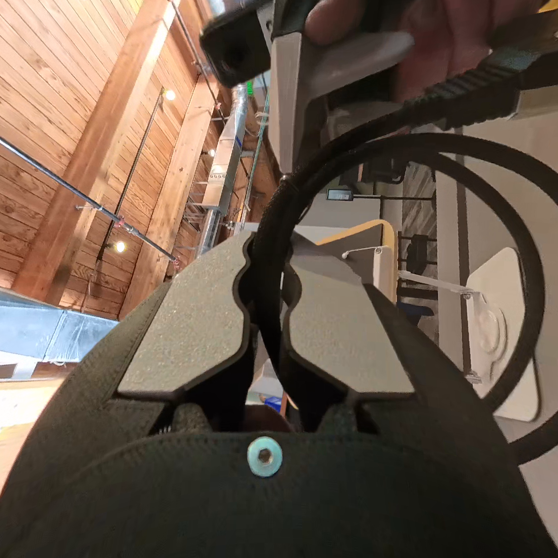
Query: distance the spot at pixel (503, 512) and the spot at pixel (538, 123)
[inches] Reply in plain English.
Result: Measured in 3D, the distance from the spot at pixel (503, 512) to the spot at pixel (538, 123) is 19.8 in.
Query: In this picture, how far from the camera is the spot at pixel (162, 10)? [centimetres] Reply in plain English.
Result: The spot at pixel (162, 10) is at a depth of 292.9 cm.
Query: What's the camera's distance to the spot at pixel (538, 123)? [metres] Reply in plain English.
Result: Measured from the camera, the spot at pixel (538, 123) is 0.374 m away.
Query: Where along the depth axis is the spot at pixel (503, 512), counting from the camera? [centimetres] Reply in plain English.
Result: From the viewpoint of this photo, the spot at pixel (503, 512) is 5.1 cm away.
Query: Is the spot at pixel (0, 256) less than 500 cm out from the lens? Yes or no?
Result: yes
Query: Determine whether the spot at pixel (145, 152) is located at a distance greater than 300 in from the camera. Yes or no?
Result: no
